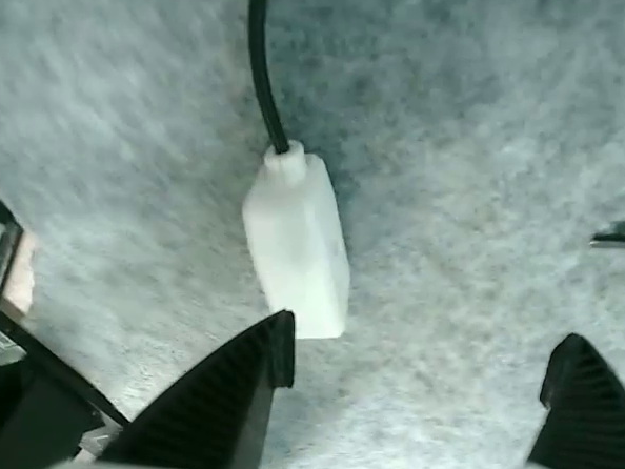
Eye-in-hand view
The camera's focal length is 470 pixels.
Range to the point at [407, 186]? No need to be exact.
14cm
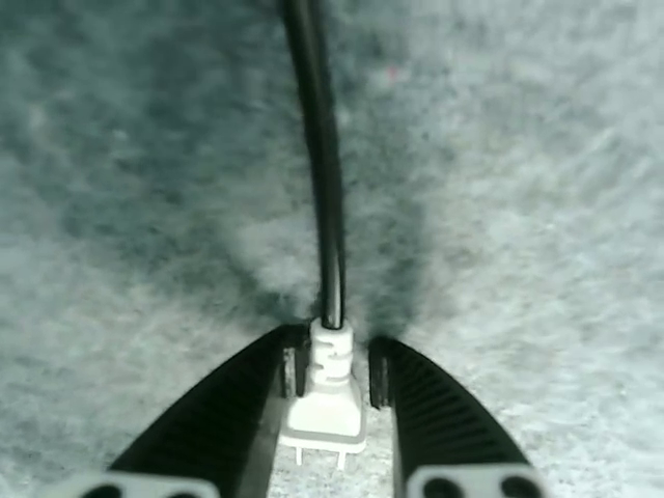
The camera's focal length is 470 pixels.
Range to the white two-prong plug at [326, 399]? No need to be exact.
12cm
